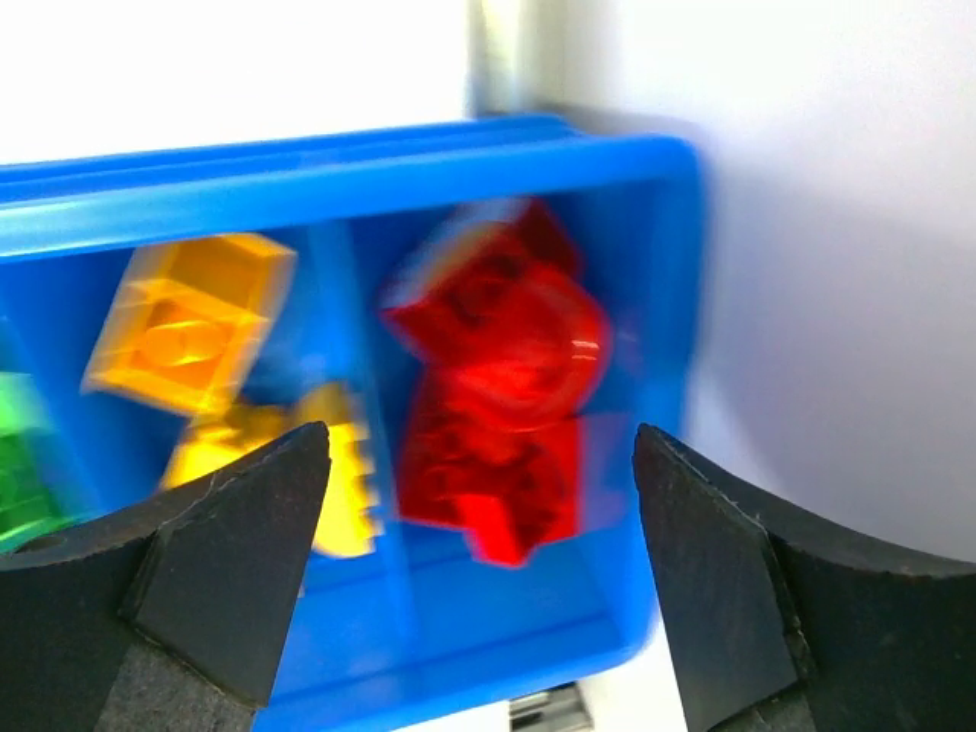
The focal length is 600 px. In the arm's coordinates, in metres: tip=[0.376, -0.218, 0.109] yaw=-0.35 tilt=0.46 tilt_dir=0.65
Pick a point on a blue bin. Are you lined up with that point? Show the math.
Blue bin: at (412, 632)
Going straight down, the gripper lands at: (446, 352)
Error right in the picture: about -0.020 m
Error up in the picture: about -0.120 m
Picture right, in the arm's axes = (cos(yaw), sin(yaw)) = (cos(-0.35), sin(-0.35)) = (0.939, -0.343)
Picture up, in the arm's axes = (-sin(yaw), cos(yaw)) = (0.343, 0.939)
Move = error right * picture right + error up * picture up = -0.020 * (0.939, -0.343) + (-0.120) * (0.343, 0.939) = (-0.060, -0.106) m
New position = tip + move = (0.376, -0.218) + (-0.060, -0.106) = (0.316, -0.324) m
Distance to move = sqrt((-0.060)^2 + (-0.106)^2) = 0.122 m
Lined up (within 0.02 m)? 0.122 >= 0.02, so no
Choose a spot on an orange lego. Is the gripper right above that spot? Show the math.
Orange lego: at (199, 301)
Going straight down, the gripper lands at: (446, 352)
Error right in the picture: about -0.067 m
Error up in the picture: about 0.024 m
Picture right, in the arm's axes = (cos(yaw), sin(yaw)) = (cos(-0.35), sin(-0.35)) = (0.939, -0.343)
Picture up, in the arm's axes = (-sin(yaw), cos(yaw)) = (0.343, 0.939)
Move = error right * picture right + error up * picture up = -0.067 * (0.939, -0.343) + 0.024 * (0.343, 0.939) = (-0.055, 0.046) m
New position = tip + move = (0.376, -0.218) + (-0.055, 0.046) = (0.321, -0.172) m
Distance to move = sqrt((-0.055)^2 + 0.046^2) = 0.072 m
Lined up (within 0.02 m)? 0.072 >= 0.02, so no
